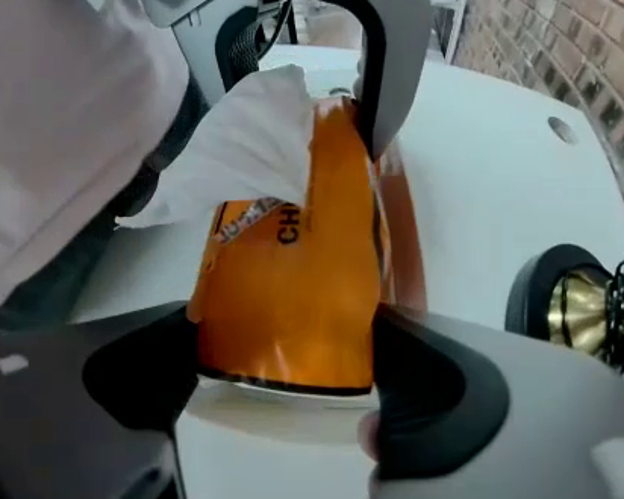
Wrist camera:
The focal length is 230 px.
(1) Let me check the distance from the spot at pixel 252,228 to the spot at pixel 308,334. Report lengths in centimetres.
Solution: 5.0 cm
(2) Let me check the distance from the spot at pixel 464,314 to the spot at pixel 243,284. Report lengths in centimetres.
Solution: 18.1 cm
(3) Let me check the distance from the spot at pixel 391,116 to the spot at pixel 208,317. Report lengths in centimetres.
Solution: 11.5 cm
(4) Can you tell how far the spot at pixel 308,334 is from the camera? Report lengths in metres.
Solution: 0.096 m
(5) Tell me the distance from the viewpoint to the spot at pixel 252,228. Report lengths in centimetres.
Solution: 8.7 cm
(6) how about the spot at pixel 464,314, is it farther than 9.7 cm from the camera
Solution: yes
